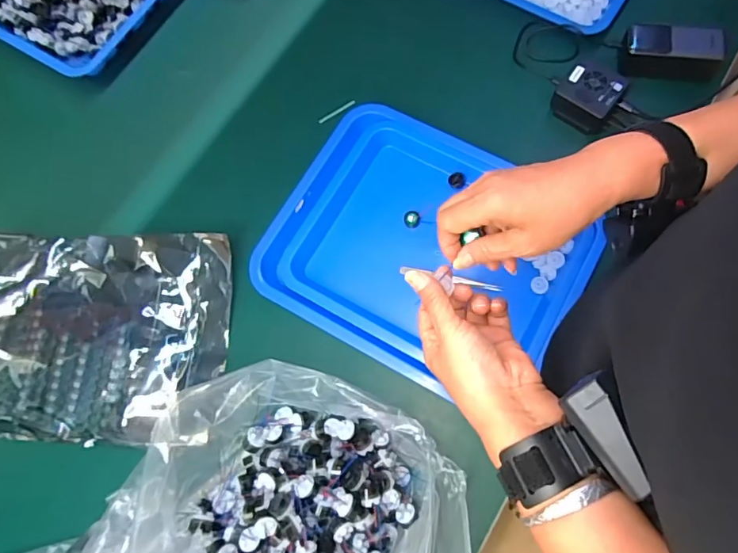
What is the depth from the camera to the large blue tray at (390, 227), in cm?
61.0
